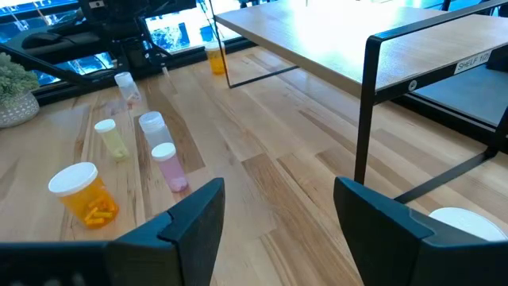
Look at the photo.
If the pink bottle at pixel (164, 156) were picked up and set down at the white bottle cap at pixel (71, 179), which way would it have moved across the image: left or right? Left.
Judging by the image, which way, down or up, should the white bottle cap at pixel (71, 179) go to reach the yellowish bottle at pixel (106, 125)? Up.
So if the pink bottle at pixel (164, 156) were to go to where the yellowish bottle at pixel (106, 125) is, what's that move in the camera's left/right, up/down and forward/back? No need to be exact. 4 in to the left, 2 in up and 3 in forward.
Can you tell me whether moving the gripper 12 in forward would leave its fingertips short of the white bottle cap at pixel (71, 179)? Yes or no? No.
